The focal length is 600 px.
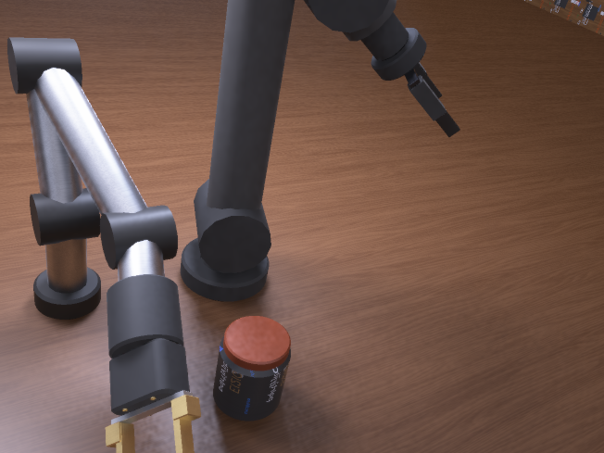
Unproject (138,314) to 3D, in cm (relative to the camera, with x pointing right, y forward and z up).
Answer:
(-16.4, 61.4, -8.9)

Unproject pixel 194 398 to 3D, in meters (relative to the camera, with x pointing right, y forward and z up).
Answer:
(-0.104, 0.584, -0.166)

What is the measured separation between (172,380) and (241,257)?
30.9 cm

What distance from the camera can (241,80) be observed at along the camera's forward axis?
2.435 feet

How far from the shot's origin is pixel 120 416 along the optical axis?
606 mm

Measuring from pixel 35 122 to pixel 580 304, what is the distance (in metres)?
0.93

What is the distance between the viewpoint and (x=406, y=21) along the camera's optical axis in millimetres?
2555

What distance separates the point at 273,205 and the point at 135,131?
0.37 metres

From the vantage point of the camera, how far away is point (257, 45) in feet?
2.35

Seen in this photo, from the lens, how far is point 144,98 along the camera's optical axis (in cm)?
143.8

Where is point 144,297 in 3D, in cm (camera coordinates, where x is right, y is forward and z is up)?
(-16.1, 62.4, -7.3)

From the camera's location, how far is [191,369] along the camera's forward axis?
79.5 centimetres

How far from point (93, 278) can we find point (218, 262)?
17.2 cm

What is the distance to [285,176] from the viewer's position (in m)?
1.26

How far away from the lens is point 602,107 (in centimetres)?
209.3

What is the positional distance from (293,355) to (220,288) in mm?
147

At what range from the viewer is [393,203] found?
1.25m

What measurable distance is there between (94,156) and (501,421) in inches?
24.78
